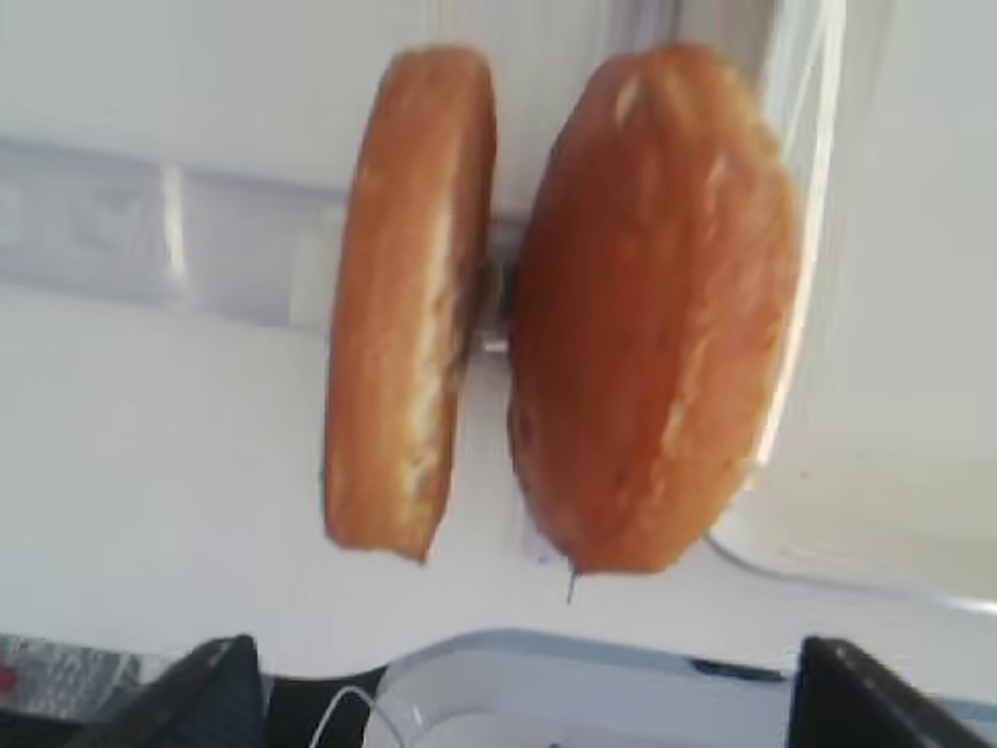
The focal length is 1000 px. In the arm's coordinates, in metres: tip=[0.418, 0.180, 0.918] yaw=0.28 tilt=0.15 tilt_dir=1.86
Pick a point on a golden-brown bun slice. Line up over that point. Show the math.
Golden-brown bun slice: at (421, 189)
Where the gripper would land: (523, 479)
Offset right in the image ≈ -0.015 m
Offset up in the image ≈ 0.059 m
Image right, in the arm's axes = (cos(yaw), sin(yaw)) = (cos(0.28), sin(0.28)) = (0.961, 0.276)
Image up, in the arm's axes = (-sin(yaw), cos(yaw)) = (-0.276, 0.961)
Move = offset right · image right + offset up · image up = -0.015 · (0.961, 0.276) + 0.059 · (-0.276, 0.961) = (-0.031, 0.053) m
New position = tip + move = (0.418, 0.180) + (-0.031, 0.053) = (0.387, 0.233) m
Length of the move = √((-0.031)² + 0.053²) = 0.061 m
Lined up before the move (within 0.02 m)? 0.061 ≥ 0.02, so no
